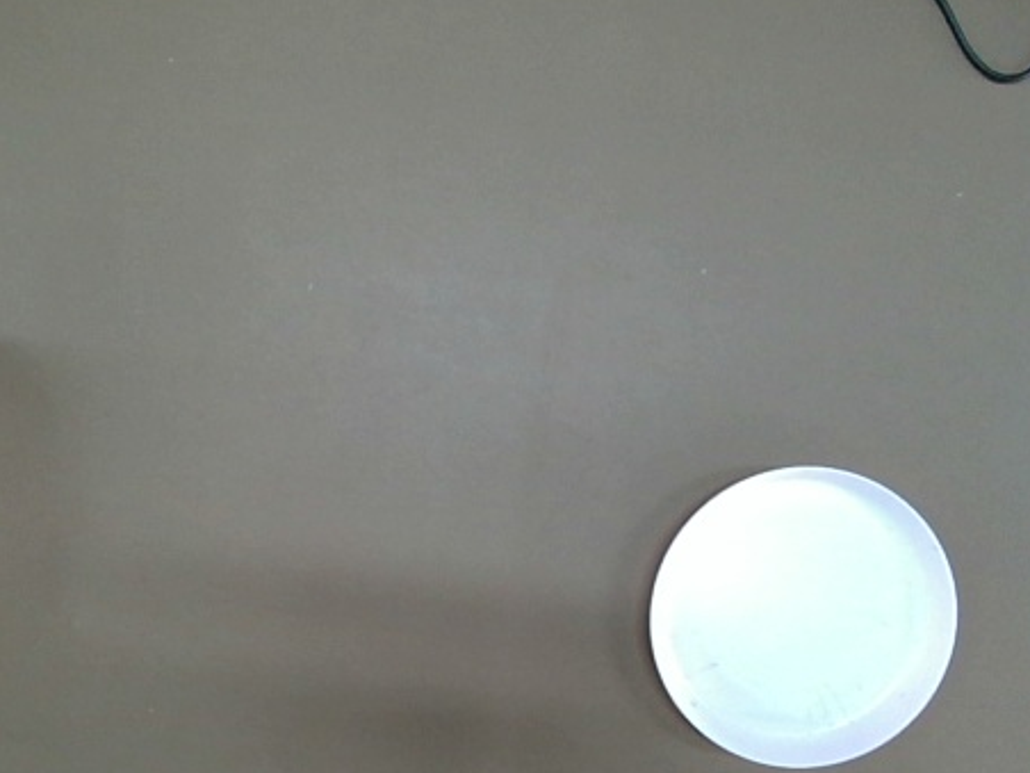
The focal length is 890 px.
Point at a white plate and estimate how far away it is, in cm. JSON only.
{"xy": [803, 625], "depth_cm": 54.7}
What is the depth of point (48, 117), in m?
0.54
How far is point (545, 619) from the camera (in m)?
0.55
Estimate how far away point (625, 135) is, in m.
0.53
